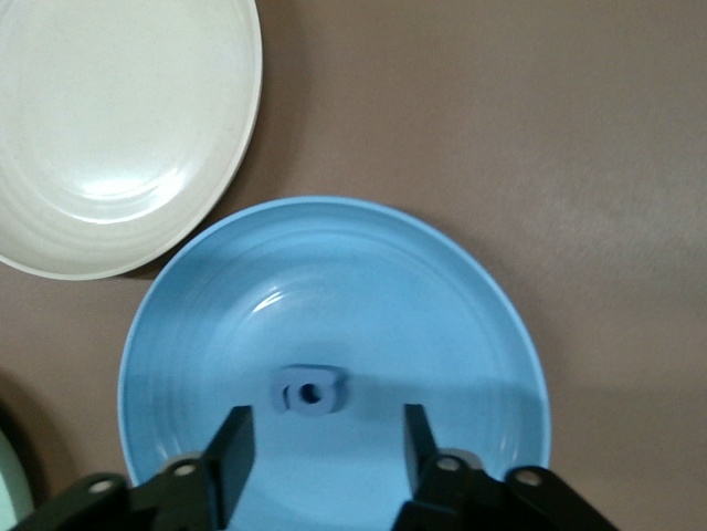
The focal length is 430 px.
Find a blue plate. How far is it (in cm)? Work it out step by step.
Location: (349, 284)
Edge pixels: (123, 363), (538, 363)
Span in the image = 538 − 123 = 415 px
Actual span ≈ 19.2 cm
Distance from the camera = focal length × actual span / span in the image = 430 × 19.2 / 415 = 19.9 cm
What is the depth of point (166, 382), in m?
0.22
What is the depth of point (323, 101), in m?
0.21
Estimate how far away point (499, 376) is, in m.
0.19
